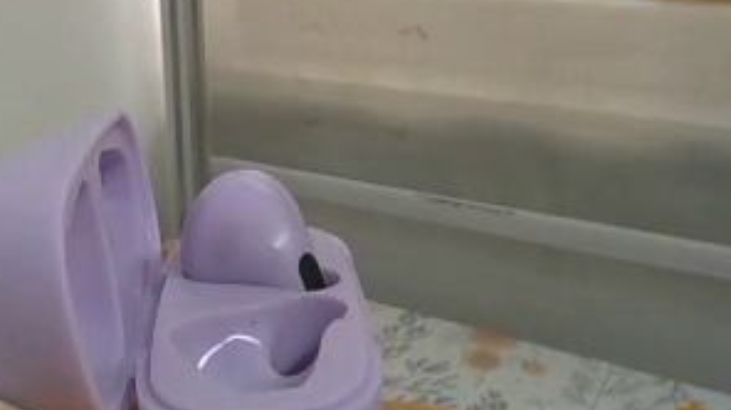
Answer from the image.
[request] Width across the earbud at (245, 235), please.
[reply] about 1.3 cm
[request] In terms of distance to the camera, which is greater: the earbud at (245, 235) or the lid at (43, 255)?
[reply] the earbud
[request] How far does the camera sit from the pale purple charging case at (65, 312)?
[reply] about 7.5 cm
